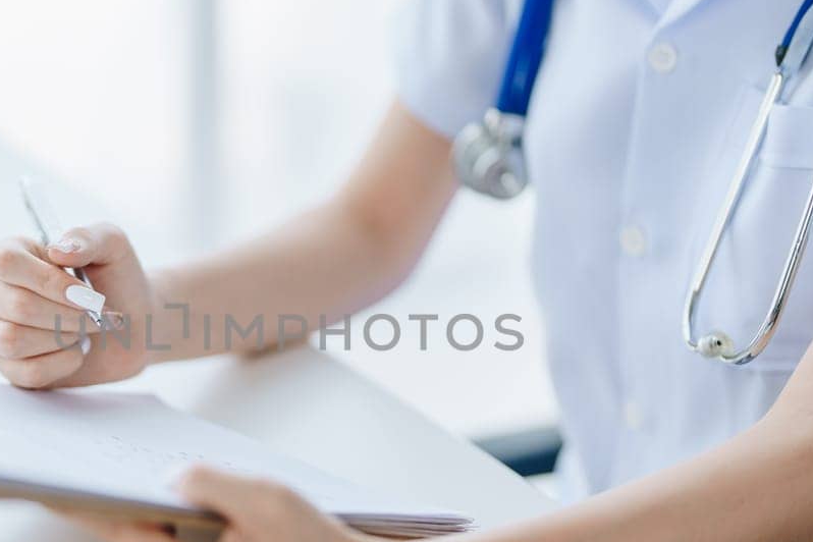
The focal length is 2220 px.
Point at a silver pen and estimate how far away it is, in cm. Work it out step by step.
Pixel: (48, 237)
Edge pixels: (21, 177), (102, 325)
Span in the image = √((102 − 21)² + (325 − 177)²) = 169 px
True span ≈ 8.0 cm
Depth = focal length × true span ÷ span in the image = 2220 × 8.0 ÷ 169 = 105.1 cm
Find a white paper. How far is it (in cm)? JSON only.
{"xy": [41, 433], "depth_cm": 93.4}
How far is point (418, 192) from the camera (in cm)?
127.2
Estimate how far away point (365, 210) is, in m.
1.260
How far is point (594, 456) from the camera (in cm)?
121.9
